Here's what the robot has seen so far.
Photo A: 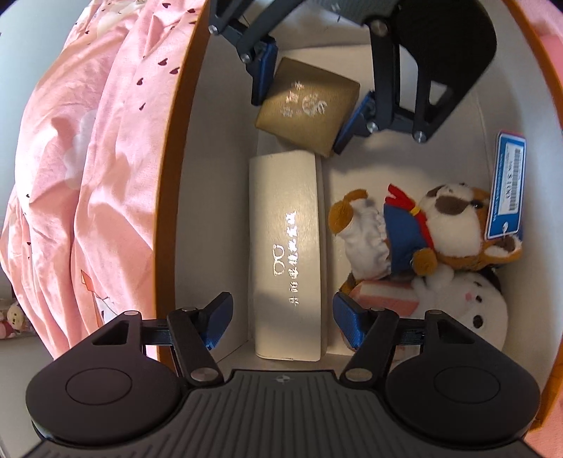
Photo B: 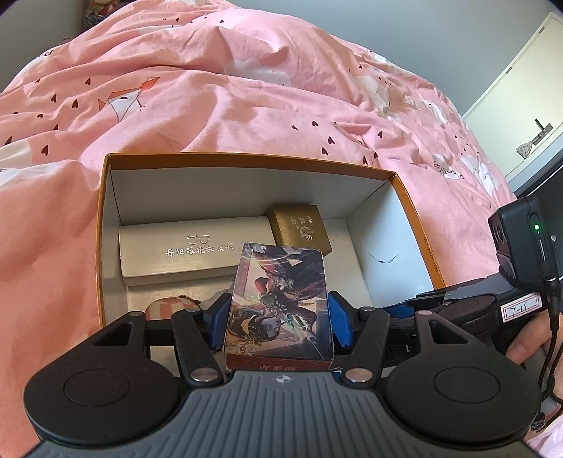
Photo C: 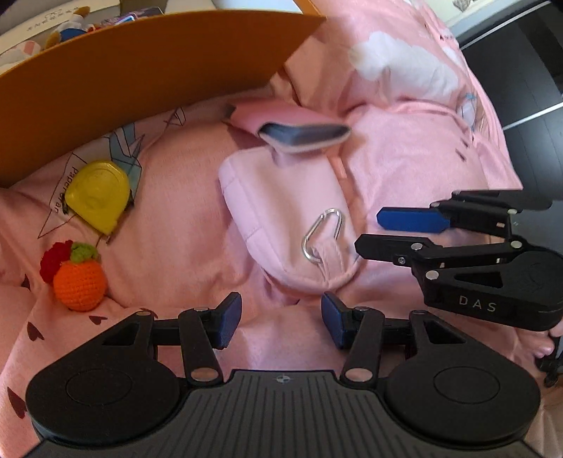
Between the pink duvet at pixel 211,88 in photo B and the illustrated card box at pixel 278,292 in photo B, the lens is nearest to the illustrated card box.
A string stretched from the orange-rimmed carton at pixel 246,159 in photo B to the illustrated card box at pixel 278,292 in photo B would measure 11.4cm.
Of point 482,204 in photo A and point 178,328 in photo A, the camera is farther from point 482,204 in photo A.
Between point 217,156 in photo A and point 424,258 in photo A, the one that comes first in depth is point 424,258 in photo A.
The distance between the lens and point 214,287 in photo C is 20.1cm.
